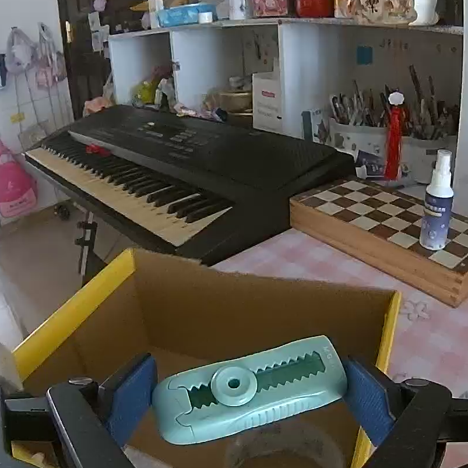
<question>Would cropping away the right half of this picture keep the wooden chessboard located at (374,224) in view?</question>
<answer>no</answer>
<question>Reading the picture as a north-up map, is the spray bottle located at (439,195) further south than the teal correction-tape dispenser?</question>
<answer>no</answer>
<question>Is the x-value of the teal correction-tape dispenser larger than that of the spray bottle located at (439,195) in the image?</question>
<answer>no</answer>
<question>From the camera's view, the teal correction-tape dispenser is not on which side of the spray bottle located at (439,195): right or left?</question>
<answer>right</answer>
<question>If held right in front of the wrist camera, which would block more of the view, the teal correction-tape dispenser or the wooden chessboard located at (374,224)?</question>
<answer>the wooden chessboard</answer>
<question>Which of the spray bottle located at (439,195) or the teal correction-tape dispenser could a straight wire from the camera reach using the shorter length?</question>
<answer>the teal correction-tape dispenser</answer>
